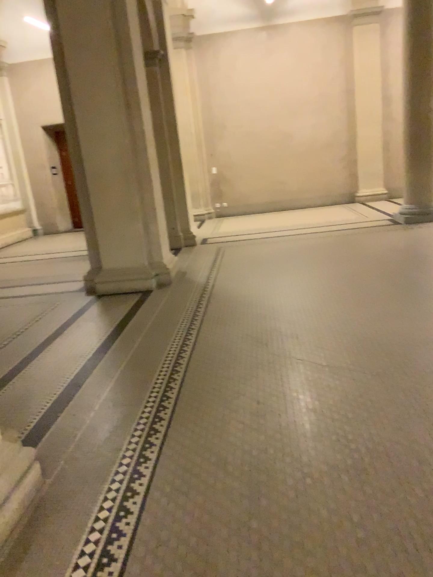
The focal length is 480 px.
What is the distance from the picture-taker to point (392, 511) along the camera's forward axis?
186 centimetres

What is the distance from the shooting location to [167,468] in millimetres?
2299

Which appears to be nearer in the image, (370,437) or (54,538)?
(54,538)

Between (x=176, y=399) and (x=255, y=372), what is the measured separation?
0.58 meters

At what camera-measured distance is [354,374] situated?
3.01 meters

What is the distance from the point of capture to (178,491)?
2125mm

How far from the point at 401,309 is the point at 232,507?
266cm

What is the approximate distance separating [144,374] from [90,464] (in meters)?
1.03

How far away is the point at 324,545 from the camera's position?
5.71ft

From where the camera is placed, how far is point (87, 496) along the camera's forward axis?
7.07 feet

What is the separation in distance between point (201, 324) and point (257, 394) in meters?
1.42

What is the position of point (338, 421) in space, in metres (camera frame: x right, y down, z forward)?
(0.64, 0.73, 2.51)

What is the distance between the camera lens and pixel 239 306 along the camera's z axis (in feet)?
15.1

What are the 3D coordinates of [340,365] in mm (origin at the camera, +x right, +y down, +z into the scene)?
(822, 546, 3154)

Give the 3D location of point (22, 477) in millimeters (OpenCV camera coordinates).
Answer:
(-833, 845, 2070)

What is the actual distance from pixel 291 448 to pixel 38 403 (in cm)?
167

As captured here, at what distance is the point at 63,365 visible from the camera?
3668 mm

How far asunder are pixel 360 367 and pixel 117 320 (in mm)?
2416

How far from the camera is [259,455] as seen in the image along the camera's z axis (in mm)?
2307
